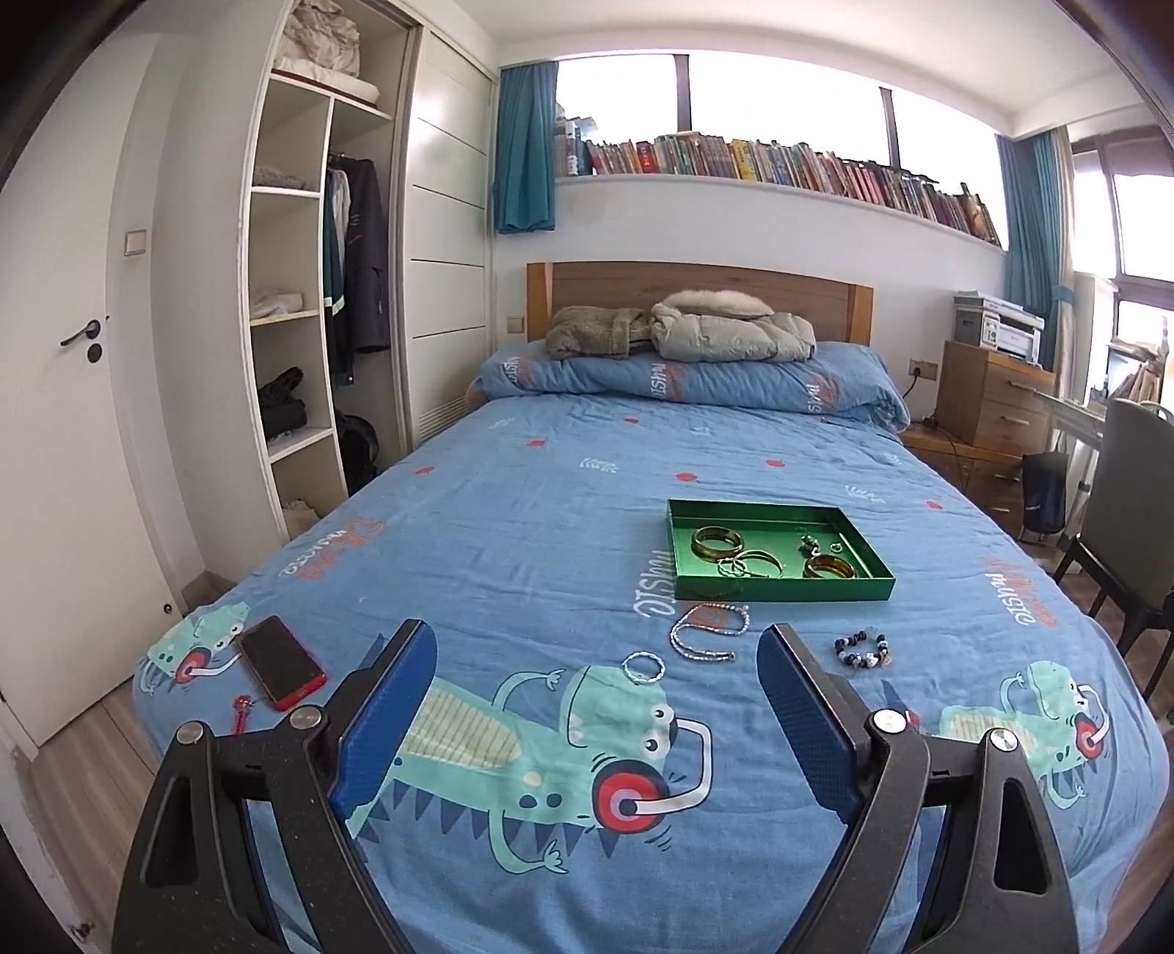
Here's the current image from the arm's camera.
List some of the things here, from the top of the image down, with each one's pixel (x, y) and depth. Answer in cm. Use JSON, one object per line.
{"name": "book", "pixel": [646, 157], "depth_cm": 164.0}
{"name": "blue curtain", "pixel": [524, 184], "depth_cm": 168.5}
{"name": "gray folded blanket", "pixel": [574, 331], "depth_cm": 150.1}
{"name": "gray folded blanket", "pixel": [676, 335], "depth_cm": 143.4}
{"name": "green tray", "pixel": [778, 529], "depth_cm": 68.2}
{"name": "gold bangle", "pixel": [701, 536], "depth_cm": 66.2}
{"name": "gold bangle", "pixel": [838, 566], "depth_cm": 57.2}
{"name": "dark beaded bracelet", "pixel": [883, 656], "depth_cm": 40.5}
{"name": "smartphone with red case", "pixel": [285, 670], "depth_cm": 39.7}

